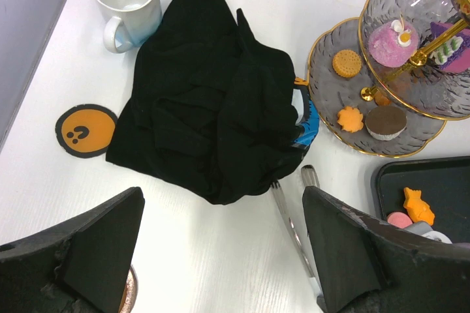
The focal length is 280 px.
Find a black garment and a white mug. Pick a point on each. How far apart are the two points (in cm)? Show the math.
Black garment: at (205, 132), depth ≈ 37.9 cm
White mug: at (132, 16), depth ≈ 37.5 cm
Difference across the image ≈ 18.3 cm
Depth difference = 37.9 − 37.5 = 0.4 cm
Straight-line distance = √(difference across the image² + depth difference²) = √(18.3² + 0.4²) = 18.3 cm
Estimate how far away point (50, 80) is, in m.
0.42
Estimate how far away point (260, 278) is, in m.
0.39
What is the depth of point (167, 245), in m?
0.39
